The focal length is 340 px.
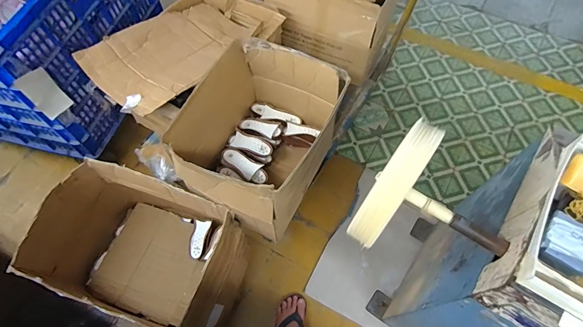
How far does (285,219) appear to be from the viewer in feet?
3.967

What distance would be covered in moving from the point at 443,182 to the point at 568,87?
3.533ft

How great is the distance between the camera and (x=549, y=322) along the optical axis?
589 mm

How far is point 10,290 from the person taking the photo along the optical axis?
5.002 feet

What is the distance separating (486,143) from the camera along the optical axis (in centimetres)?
190.6

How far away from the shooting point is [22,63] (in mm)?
1152

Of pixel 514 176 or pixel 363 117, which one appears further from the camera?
pixel 363 117

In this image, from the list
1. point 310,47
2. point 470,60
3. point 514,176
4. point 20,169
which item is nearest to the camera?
point 514,176

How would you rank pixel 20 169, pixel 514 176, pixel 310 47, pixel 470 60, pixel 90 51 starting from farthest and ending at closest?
pixel 470 60 → pixel 20 169 → pixel 310 47 → pixel 90 51 → pixel 514 176

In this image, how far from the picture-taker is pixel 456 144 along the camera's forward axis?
1.892m

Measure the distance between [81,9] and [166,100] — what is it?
0.582m

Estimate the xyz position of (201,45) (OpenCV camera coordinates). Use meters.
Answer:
(-0.373, -0.487, 1.428)

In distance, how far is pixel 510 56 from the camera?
2.195 meters

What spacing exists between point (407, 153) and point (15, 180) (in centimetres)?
202.0

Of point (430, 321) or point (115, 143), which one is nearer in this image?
point (430, 321)

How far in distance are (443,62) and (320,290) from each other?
5.228 ft

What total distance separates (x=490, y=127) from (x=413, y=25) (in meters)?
0.863

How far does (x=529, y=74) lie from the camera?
213.8 centimetres

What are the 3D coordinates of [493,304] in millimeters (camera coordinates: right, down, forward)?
(400, 281, 674)

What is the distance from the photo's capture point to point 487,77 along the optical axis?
211.4 cm

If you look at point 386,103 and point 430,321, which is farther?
point 386,103

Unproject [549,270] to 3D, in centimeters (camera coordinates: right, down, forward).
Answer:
(40.5, 17.0, 53.8)

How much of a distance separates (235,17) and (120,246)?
1145mm
